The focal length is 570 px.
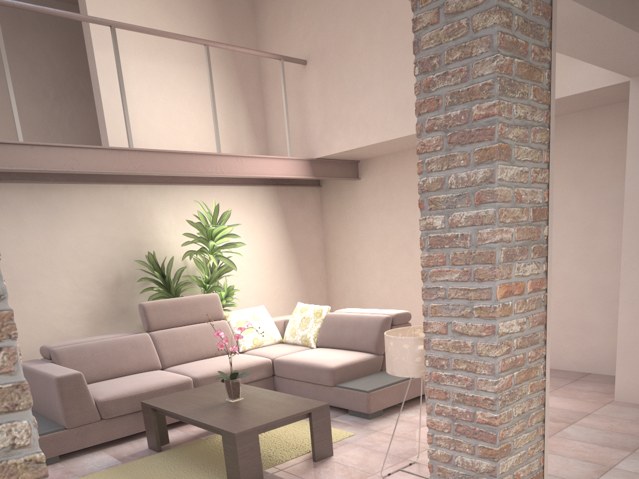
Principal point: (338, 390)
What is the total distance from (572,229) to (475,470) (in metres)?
3.33

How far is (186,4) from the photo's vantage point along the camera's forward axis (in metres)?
5.81

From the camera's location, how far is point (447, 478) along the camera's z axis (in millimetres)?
2735

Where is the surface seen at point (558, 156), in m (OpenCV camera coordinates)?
(1.93, -2.05, 4.95)

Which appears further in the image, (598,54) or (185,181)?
(185,181)

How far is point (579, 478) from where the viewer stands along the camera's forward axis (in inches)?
120

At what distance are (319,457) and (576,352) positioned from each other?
9.71 feet

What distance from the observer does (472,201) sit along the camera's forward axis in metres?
2.31

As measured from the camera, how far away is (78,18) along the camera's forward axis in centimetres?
444

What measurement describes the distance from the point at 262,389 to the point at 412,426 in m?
1.11

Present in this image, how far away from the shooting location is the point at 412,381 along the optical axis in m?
4.57

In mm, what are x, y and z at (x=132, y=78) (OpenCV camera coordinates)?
(-2021, -3058, 5547)

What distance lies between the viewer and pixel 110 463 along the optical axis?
12.5 ft

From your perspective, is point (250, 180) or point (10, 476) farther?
point (250, 180)

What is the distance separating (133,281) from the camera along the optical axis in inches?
225

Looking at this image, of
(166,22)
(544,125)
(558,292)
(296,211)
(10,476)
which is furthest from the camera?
(296,211)

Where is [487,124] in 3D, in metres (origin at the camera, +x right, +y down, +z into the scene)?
(0.58, -1.03, 2.19)

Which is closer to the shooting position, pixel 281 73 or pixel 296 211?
pixel 281 73

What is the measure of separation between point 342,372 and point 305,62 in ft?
11.8

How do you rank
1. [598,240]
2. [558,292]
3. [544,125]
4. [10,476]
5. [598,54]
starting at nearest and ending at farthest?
[10,476]
[544,125]
[598,54]
[598,240]
[558,292]

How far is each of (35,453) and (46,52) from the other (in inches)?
284

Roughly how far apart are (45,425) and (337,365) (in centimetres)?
217

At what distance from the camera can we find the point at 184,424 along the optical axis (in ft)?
14.9
